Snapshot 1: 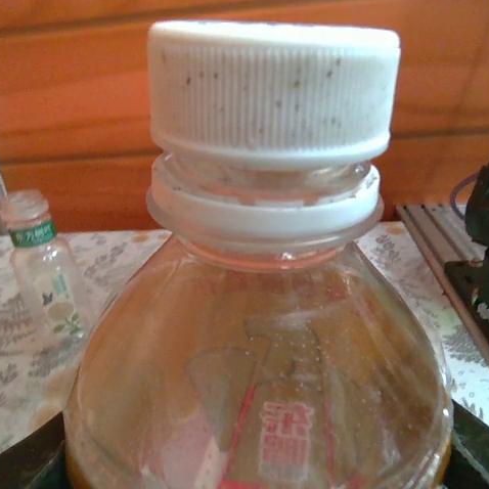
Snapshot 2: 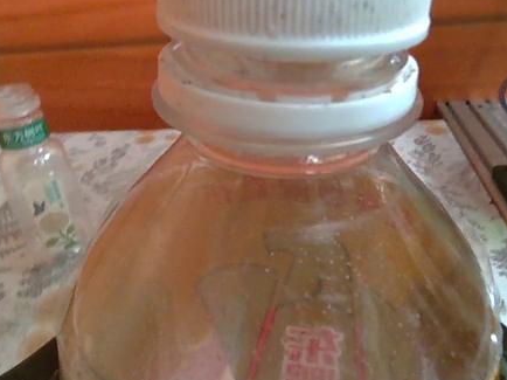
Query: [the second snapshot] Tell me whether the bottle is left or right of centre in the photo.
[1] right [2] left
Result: [2]
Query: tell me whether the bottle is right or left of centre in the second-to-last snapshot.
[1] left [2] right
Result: [1]
